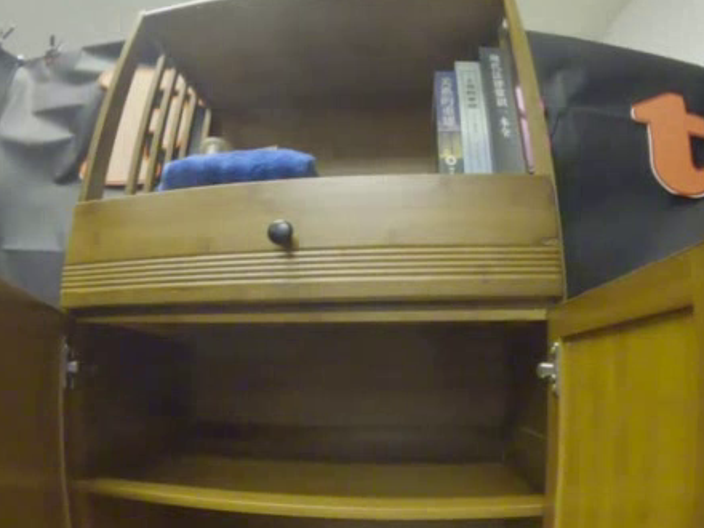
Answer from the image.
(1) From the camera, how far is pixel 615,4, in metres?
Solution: Approx. 2.117 metres
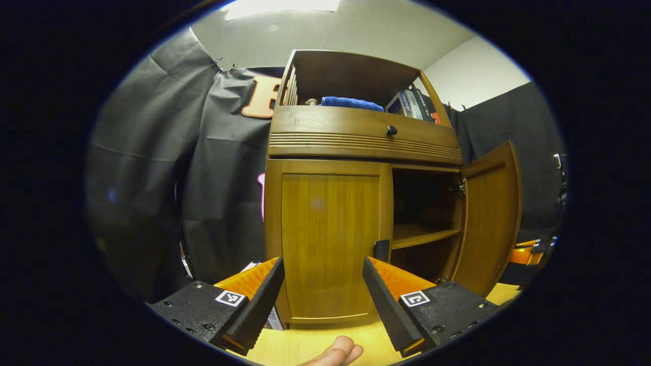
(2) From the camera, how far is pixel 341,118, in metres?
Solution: Approx. 0.342 metres
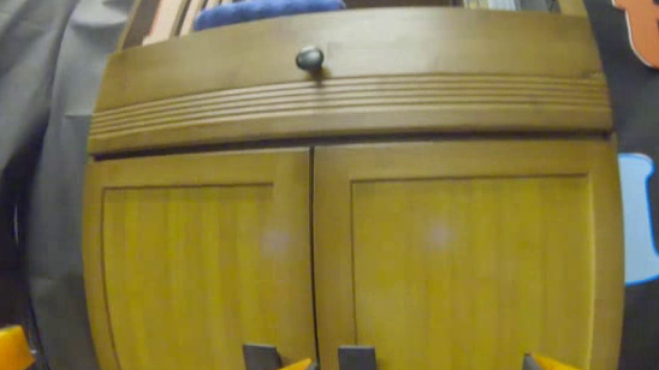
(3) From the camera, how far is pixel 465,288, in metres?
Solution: Approx. 0.287 metres
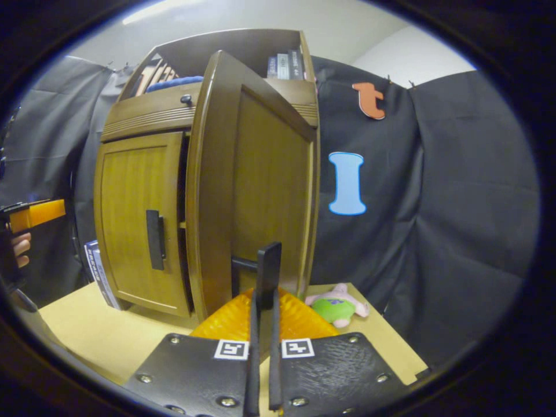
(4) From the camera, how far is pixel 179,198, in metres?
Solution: Approx. 0.344 metres
